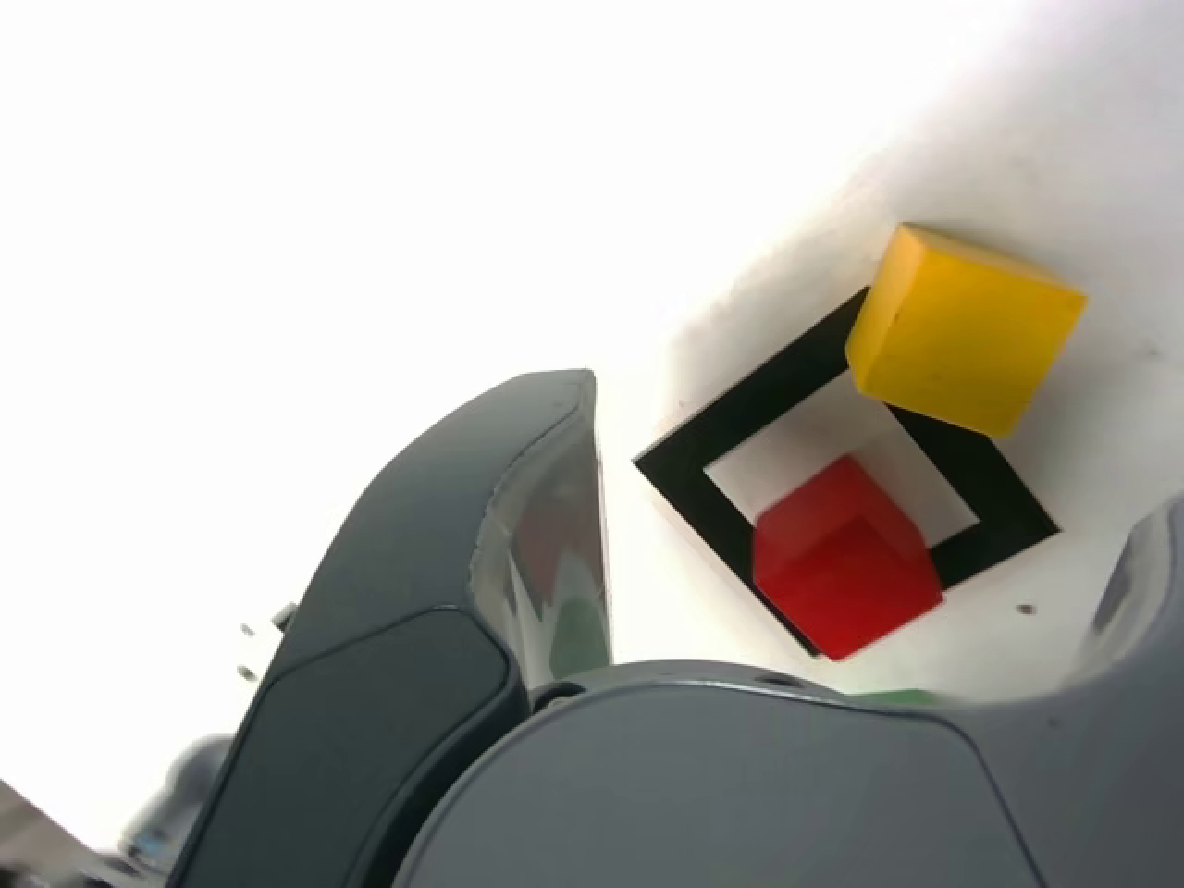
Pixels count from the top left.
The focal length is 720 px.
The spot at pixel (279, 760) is 19.1 centimetres above the table.
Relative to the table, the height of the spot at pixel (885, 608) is 4.3 centimetres.
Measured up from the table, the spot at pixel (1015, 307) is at 4.0 centimetres.
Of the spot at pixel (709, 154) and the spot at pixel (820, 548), the spot at pixel (709, 154) is lower.
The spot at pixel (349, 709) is 18.6 centimetres above the table.
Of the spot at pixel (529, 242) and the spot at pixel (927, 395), the spot at pixel (927, 395) is higher.
